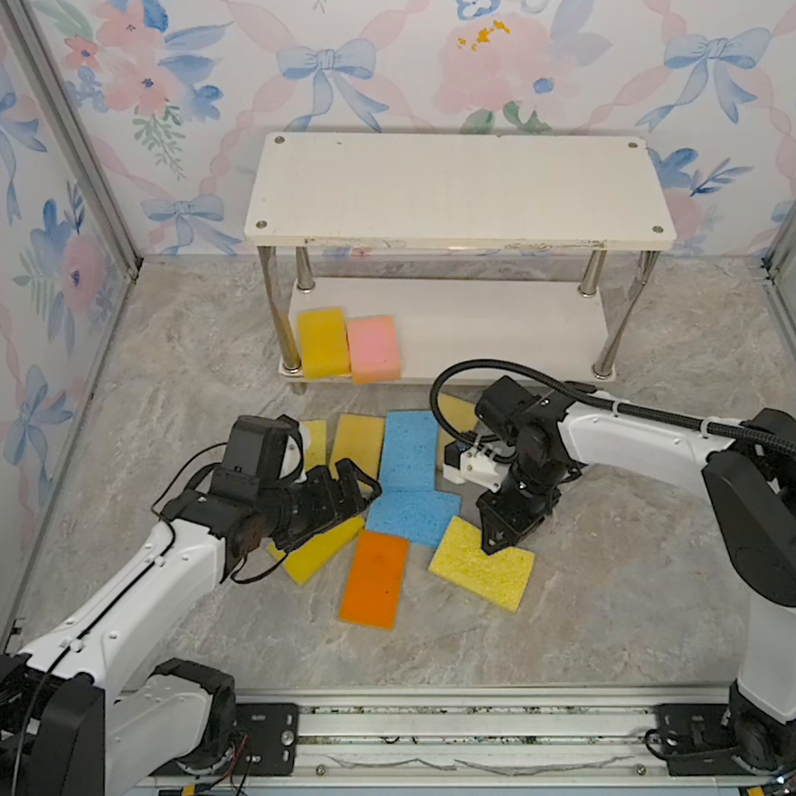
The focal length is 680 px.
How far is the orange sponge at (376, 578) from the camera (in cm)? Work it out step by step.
Opposite edges: (366, 623), (385, 533)
True size: about 11.4 cm
Size in the image = sqrt((385 - 366)^2 + (623 - 533)^2) = 92 px
Depth = focal length * true size / size in the image = 680 * 11.4 / 92 = 84.3 cm
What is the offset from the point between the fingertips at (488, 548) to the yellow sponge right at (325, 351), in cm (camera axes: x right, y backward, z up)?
-22.8, -10.7, 25.4
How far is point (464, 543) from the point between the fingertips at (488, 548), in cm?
3.4
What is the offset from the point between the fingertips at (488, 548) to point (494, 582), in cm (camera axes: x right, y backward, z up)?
0.4, 2.8, -3.3
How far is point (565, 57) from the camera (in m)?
0.978
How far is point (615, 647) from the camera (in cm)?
82.2
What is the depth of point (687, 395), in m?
1.056
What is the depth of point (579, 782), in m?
0.734
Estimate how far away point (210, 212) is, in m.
1.182
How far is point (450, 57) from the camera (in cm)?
97.5
